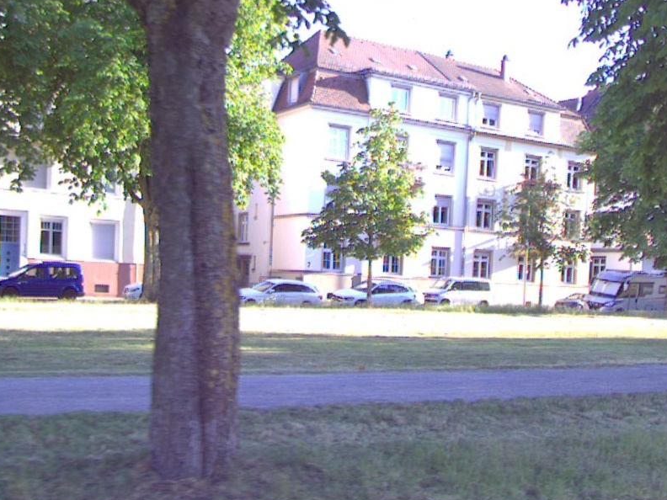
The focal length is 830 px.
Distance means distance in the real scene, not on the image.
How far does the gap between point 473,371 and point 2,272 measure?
101 feet

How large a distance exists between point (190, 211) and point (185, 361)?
0.88 meters

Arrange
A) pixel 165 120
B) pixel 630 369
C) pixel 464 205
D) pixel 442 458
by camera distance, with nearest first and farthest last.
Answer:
pixel 165 120, pixel 442 458, pixel 630 369, pixel 464 205

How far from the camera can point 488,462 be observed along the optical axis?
6.10 meters

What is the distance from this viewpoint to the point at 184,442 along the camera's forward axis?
16.4 ft

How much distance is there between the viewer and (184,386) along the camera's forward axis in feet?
16.4

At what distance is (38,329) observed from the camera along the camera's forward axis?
15.1 meters

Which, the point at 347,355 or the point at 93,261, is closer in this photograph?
the point at 347,355

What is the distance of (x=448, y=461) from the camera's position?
5.99 metres

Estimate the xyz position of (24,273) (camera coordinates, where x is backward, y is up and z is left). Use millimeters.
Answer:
(-37148, -1027, 14099)

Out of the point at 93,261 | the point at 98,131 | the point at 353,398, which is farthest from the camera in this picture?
the point at 93,261

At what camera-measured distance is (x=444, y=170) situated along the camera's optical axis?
55086mm

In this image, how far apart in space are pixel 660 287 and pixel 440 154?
52.6 ft

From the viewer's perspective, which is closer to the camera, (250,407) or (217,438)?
(217,438)

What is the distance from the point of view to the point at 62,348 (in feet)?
38.1

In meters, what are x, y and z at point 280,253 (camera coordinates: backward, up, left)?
(-51.36, -0.26, 3.30)

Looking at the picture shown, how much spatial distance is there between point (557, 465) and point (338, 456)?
1681mm

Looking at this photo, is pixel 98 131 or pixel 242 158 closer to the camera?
pixel 98 131

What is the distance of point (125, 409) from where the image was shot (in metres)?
6.69

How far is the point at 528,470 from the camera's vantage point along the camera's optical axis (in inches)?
238

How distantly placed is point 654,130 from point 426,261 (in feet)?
132

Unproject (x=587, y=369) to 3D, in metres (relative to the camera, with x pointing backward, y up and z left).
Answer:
(-12.01, -1.65, -3.63)

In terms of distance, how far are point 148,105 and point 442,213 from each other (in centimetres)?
5101
